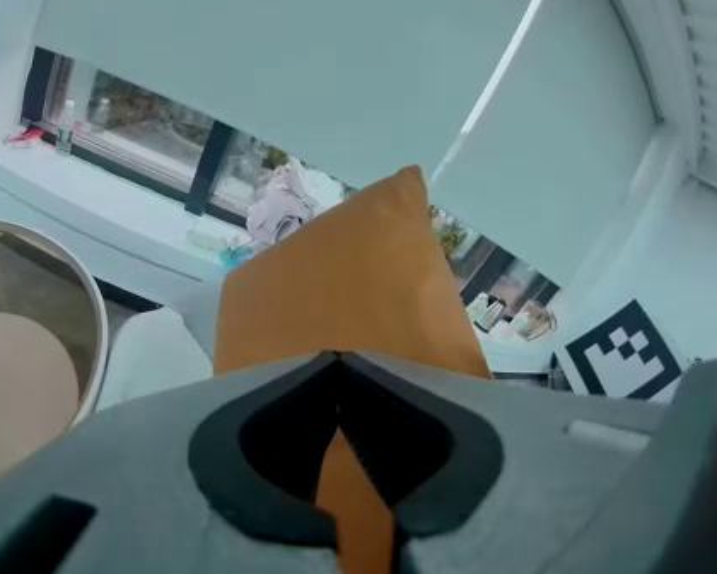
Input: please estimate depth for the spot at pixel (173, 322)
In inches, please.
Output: About 20.5 in
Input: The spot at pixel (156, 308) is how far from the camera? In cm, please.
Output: About 84.0 cm
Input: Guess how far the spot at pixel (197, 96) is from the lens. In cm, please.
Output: About 57.7 cm
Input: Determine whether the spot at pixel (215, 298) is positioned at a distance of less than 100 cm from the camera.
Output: Yes
